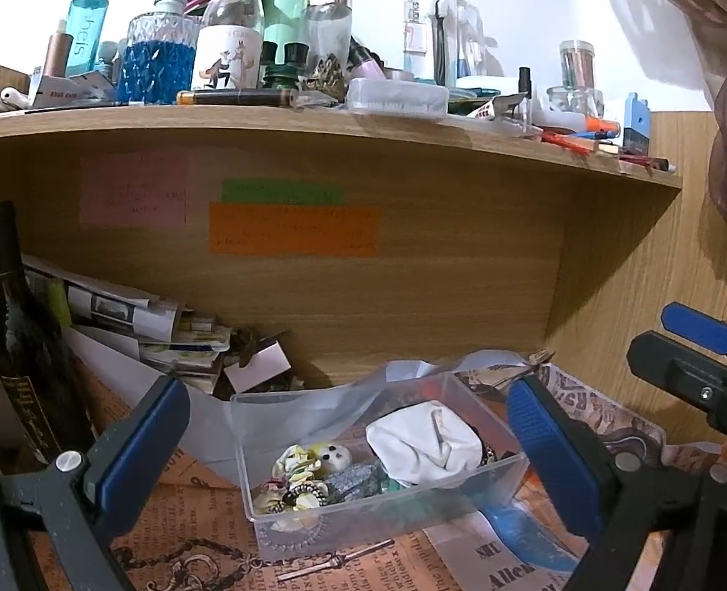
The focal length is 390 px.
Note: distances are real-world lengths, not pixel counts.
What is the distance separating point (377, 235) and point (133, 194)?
1.018 feet

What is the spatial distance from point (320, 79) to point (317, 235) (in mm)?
227

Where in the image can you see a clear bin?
(412, 514)

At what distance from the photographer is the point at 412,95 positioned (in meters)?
0.21

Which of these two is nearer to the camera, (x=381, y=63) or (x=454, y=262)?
(x=381, y=63)

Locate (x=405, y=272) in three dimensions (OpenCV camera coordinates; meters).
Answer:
(0.056, -0.030, 0.508)

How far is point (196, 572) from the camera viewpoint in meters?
0.23

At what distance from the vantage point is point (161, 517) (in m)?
0.27

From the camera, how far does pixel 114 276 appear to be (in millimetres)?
408

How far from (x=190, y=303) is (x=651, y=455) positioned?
0.63m

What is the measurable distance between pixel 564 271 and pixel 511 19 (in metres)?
0.41

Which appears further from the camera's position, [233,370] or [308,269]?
[308,269]

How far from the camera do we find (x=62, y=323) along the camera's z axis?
270mm

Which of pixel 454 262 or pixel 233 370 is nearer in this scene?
pixel 233 370

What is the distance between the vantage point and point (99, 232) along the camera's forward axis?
1.268ft

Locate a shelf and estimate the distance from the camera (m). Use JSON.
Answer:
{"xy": [287, 123], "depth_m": 0.217}

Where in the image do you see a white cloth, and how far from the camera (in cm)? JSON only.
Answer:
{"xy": [424, 445], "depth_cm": 31.0}

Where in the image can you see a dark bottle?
(21, 348)

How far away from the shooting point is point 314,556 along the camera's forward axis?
0.27 metres

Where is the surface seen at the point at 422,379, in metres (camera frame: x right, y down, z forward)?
(0.073, 0.104, 0.464)

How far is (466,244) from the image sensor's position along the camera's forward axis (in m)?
0.52
